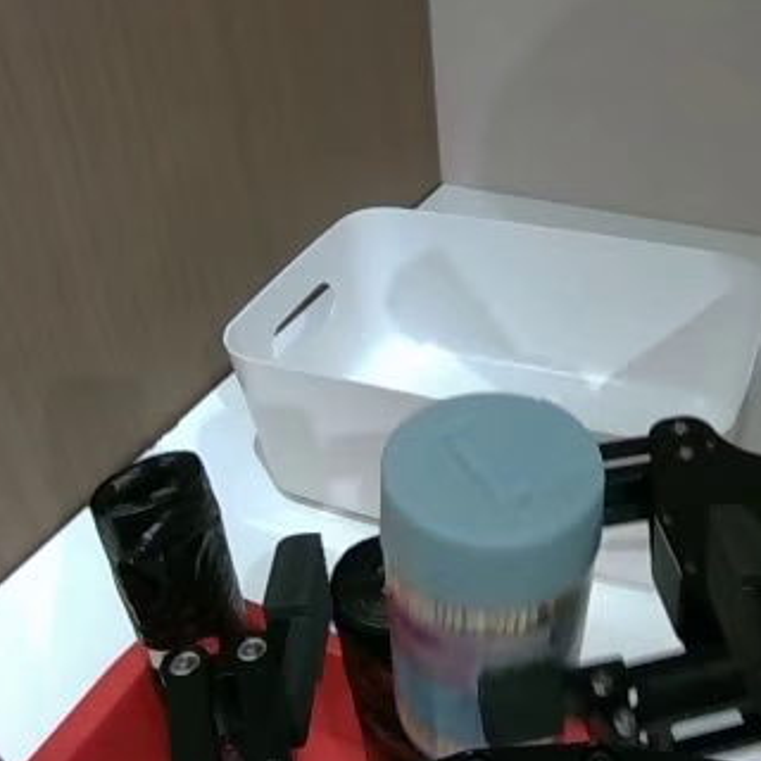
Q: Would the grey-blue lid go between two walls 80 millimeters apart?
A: Yes
